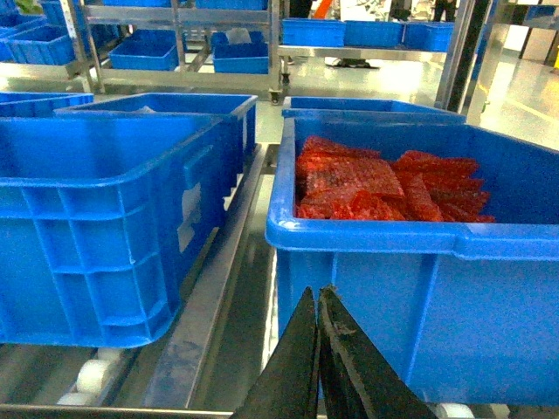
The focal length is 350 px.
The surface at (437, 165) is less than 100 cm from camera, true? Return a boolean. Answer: true
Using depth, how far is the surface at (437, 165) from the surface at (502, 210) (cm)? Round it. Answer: ~12 cm
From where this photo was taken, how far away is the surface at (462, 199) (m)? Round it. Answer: ~0.55 m
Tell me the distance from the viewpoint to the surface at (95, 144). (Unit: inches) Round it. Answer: ~23 in
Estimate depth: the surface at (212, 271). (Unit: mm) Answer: ~427 mm
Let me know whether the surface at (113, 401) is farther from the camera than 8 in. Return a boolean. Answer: true
